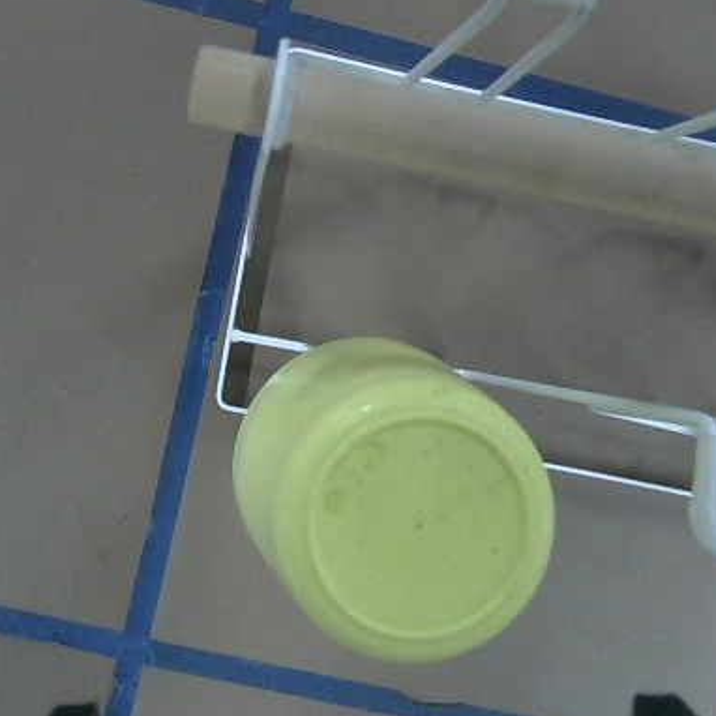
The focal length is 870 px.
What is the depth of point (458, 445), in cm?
17.0
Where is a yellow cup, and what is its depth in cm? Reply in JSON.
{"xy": [394, 493], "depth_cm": 17.0}
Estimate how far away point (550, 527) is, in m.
0.174
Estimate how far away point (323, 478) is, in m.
0.169
